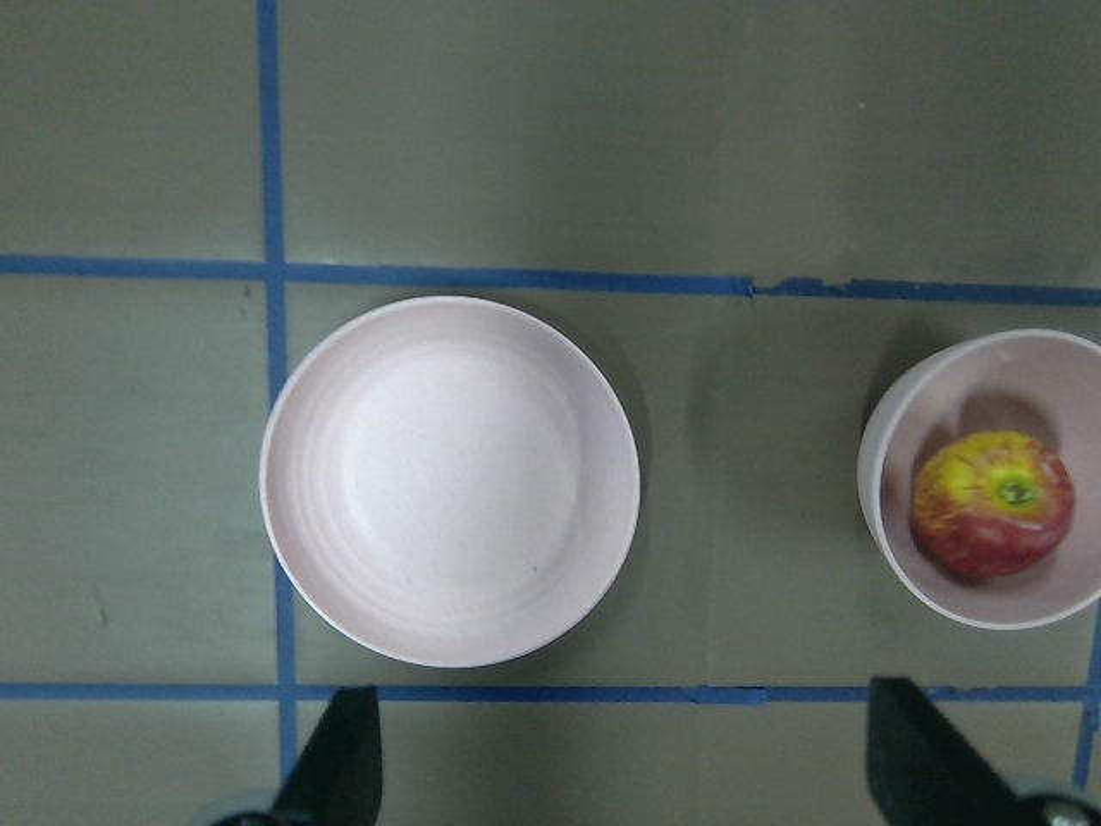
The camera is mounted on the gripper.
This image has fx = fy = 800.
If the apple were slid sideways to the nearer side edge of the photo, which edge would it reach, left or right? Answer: right
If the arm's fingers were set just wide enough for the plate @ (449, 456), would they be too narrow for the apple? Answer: no
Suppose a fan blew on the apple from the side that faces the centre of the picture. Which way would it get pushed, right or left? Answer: right
